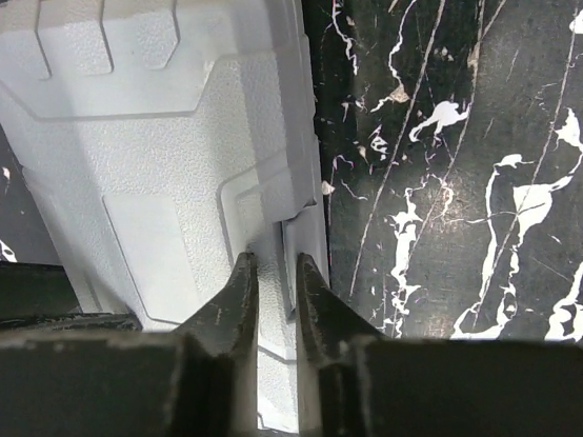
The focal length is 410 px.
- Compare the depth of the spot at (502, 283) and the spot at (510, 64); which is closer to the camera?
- That would be the spot at (510, 64).
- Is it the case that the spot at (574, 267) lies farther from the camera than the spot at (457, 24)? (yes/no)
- yes
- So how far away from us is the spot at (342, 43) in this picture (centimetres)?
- Around 14.9 cm.
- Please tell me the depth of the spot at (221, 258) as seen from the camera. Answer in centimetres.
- It's roughly 15.1 cm from the lens.
